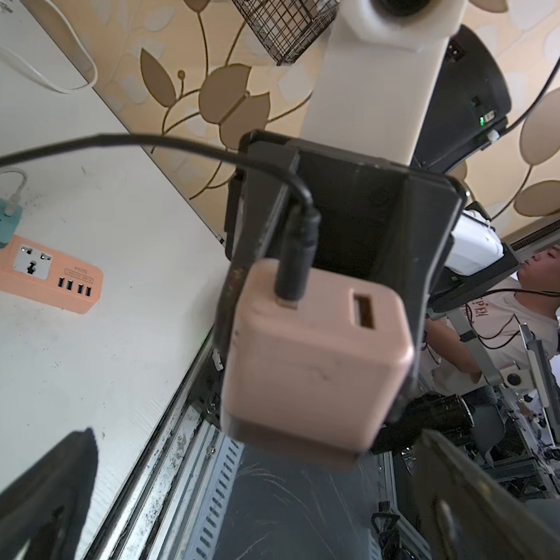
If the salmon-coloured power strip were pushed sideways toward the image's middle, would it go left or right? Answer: Right
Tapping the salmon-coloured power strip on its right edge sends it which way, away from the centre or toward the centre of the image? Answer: Away from the centre
